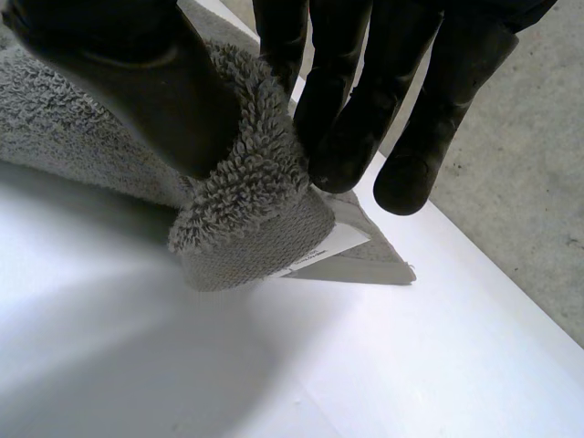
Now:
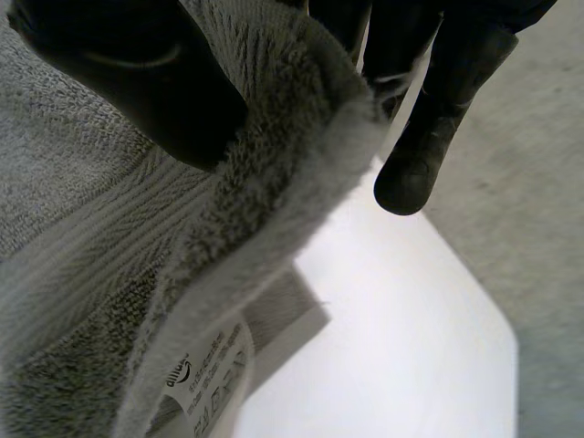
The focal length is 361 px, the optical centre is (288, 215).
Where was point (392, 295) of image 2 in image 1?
[523, 368]
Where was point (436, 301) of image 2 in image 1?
[561, 374]
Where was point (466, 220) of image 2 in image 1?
[558, 279]
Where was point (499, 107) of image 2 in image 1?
[579, 160]
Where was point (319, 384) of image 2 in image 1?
out of view
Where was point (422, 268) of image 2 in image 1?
[531, 335]
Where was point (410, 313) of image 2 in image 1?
[547, 390]
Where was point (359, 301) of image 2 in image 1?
[500, 378]
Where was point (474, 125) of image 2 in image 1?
[552, 180]
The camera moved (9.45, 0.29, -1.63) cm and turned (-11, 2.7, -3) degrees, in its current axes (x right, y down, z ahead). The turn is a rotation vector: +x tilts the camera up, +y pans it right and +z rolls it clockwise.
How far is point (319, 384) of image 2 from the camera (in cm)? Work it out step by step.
Match in image 1: out of view, so can't triangulate
Estimated depth ≈ 27.1 cm
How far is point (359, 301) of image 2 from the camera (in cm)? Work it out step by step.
Match in image 1: (500, 378)
Lens distortion: small
Corrected for the turn = (500, 378) rotated by (11, -2.7, 3) degrees = (459, 307)
Parallax in x = 459 - 359 = 100 px
Pixels from centre = 459 - 288 = 171 px
Depth = (focal length · move right - pixels from centre · move ahead) / parallax = (361 · 9.45 - 171 · (-1.63)) / 100 = (3411.45 - (-278.73)) / 100 = 3690.18 / 100 = 36.9 cm
